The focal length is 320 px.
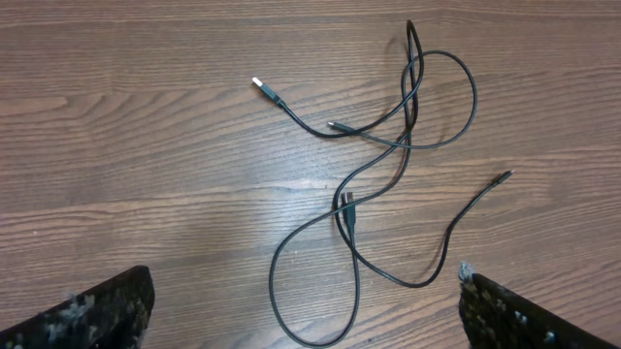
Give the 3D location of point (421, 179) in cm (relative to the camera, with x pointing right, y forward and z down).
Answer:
(14.2, 40.6, 0.6)

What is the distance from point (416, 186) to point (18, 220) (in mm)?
448

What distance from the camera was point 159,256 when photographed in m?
0.343

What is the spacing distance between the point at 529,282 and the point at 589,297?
0.093 metres

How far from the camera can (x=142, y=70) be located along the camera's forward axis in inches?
14.47

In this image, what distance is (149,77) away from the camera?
1.207 ft

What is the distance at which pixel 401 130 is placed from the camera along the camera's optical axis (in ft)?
1.351

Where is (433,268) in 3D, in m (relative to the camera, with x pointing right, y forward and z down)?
(0.152, 0.393, 0.116)

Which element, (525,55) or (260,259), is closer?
(260,259)

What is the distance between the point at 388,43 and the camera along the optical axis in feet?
1.401

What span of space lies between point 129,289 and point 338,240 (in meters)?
0.310

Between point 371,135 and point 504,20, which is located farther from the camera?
point 504,20

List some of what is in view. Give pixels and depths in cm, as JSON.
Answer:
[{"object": "plug", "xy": [260, 83], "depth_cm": 37.8}]

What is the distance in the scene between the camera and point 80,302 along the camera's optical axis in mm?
70

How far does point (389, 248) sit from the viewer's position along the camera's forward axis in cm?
38.7

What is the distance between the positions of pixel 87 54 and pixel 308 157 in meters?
0.281

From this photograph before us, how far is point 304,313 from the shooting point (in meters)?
0.360

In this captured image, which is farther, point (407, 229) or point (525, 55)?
point (525, 55)
